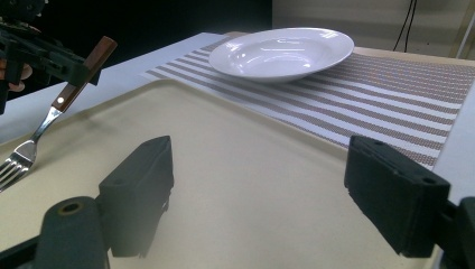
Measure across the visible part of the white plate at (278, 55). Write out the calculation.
True size ≈ 19.6 cm
Edge pixels: (210, 62), (352, 48)
Size in pixels = √((352 - 210)² + (62 - 48)²) = 143 px
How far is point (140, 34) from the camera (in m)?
0.835
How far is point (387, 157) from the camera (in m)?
0.077
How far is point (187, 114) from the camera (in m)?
0.303
